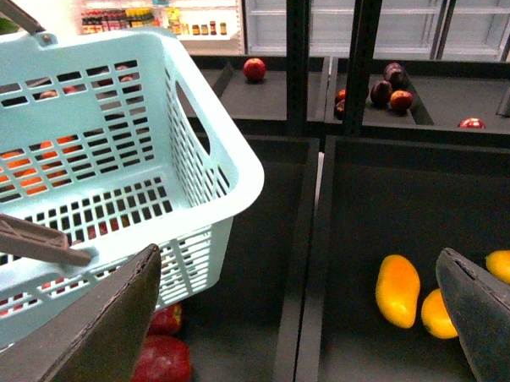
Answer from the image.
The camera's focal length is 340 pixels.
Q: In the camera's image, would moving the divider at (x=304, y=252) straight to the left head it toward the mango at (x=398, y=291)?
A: no
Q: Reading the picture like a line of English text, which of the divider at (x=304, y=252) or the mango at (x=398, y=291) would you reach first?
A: the divider
